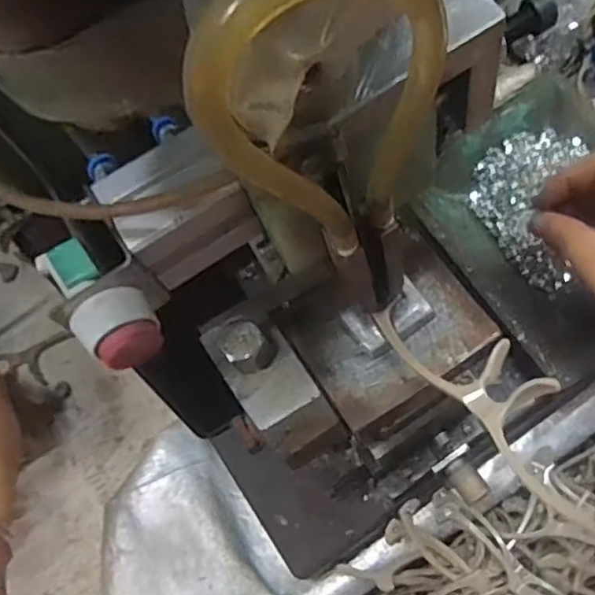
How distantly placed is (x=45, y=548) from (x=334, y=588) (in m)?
0.209

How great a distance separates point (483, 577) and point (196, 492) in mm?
203

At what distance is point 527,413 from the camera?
0.385 m

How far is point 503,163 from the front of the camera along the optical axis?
0.431 metres

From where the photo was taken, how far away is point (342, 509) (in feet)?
1.247

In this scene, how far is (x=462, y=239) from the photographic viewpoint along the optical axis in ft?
1.354

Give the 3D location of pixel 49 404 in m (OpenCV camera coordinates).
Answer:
(-0.178, 0.085, 0.504)

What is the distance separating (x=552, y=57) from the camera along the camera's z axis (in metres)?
0.515

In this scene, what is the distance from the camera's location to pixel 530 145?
0.436 meters

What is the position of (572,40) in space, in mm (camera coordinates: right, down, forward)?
(231, -210, 513)

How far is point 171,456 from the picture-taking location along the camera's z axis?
451 mm

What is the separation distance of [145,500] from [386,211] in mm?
313

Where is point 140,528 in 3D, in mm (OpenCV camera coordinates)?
(-103, 160, 434)

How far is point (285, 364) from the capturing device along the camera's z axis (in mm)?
269

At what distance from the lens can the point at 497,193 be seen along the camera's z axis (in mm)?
427
